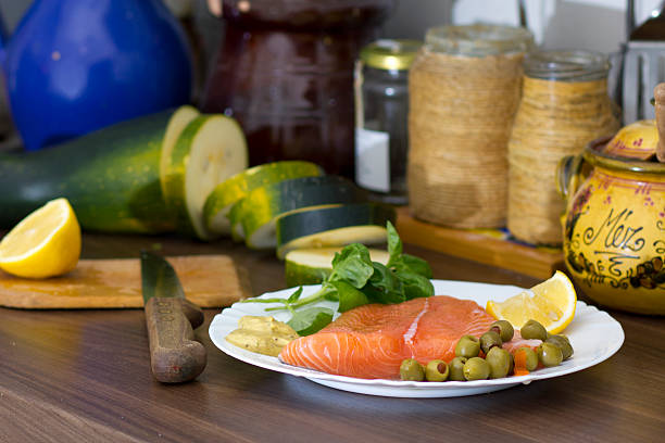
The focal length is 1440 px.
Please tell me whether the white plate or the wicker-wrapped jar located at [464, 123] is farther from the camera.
wicker-wrapped jar
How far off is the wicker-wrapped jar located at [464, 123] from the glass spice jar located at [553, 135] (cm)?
8.3
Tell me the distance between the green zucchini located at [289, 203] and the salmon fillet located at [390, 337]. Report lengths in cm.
27.8
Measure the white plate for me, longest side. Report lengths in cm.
25.4
